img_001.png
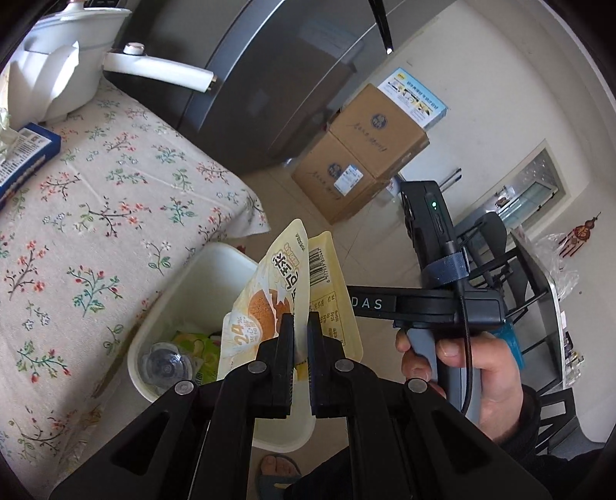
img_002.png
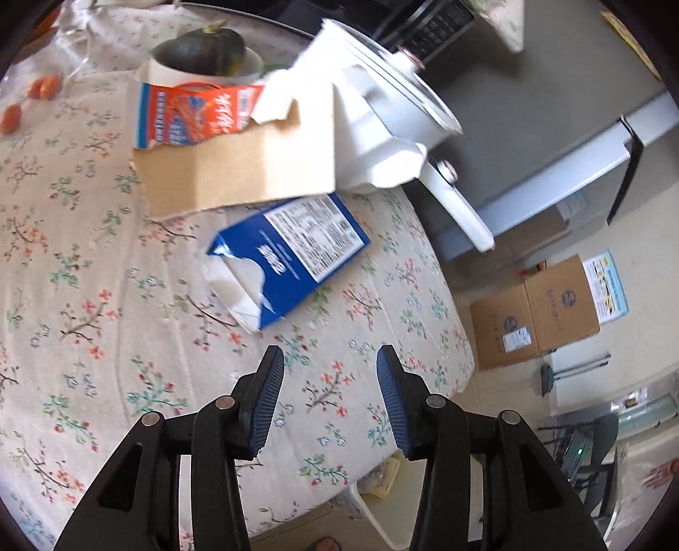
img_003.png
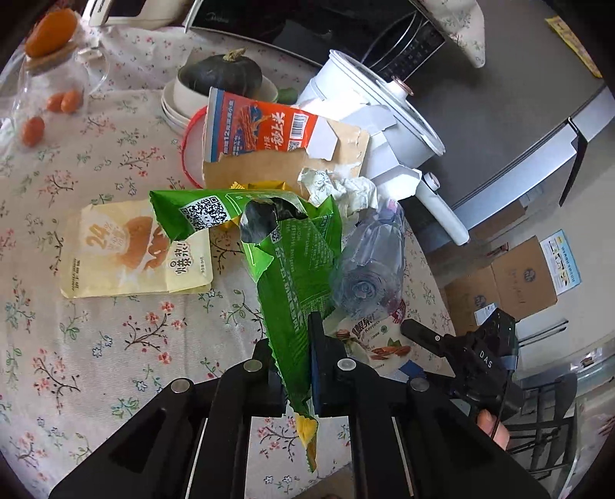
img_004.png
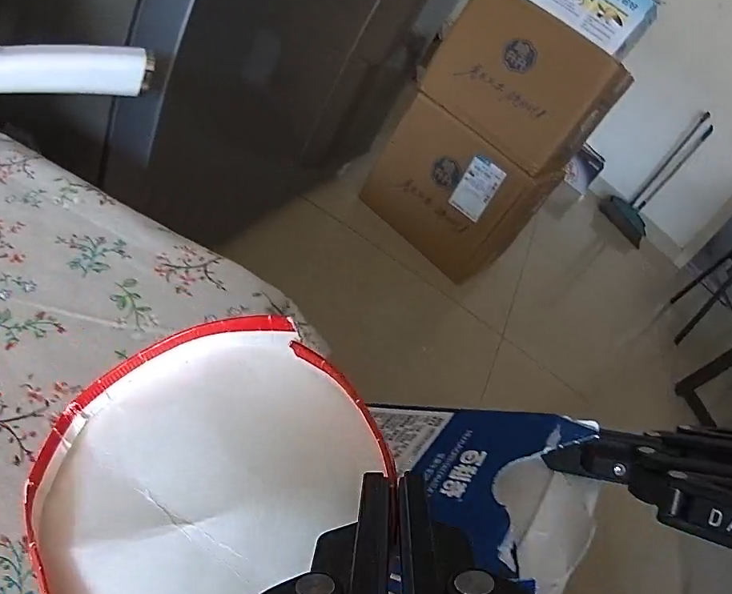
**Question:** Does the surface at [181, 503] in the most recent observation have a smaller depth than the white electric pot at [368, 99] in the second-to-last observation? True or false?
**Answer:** true

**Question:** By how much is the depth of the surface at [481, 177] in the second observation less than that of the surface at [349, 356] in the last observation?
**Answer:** 13.9 inches

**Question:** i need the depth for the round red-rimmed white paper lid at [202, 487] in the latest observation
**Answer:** approximately 5.2 inches

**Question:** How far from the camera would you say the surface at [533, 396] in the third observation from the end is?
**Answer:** approximately 60.3 inches

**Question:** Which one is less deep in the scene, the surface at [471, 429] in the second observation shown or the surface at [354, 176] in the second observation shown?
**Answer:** the surface at [471, 429] in the second observation shown

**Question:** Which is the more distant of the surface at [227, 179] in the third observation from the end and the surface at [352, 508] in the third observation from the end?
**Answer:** the surface at [352, 508] in the third observation from the end

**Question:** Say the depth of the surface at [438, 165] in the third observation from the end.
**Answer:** approximately 13.6 inches

